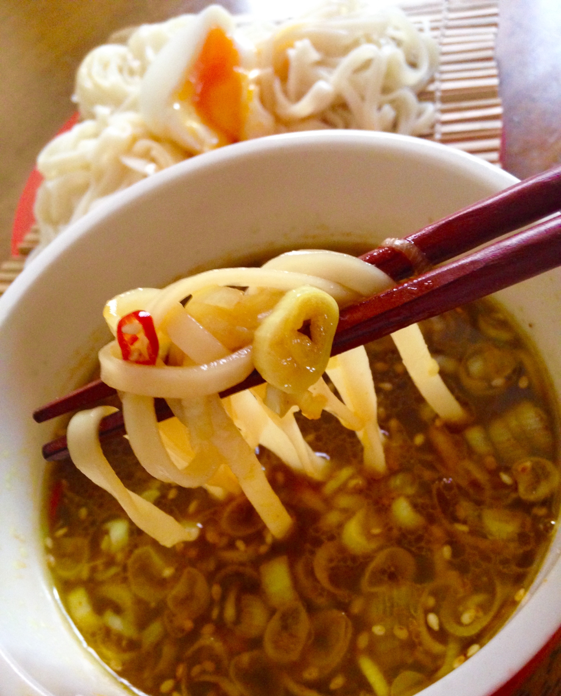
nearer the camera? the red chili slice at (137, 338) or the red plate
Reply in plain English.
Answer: Looks like the red chili slice.
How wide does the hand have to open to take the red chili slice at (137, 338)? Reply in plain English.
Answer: Around 8 millimetres, I'd say.
